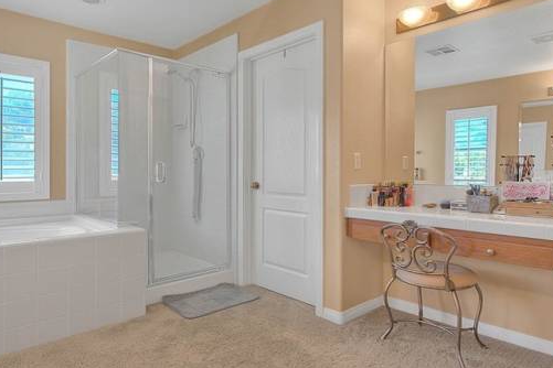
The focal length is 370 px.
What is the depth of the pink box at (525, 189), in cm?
226.4
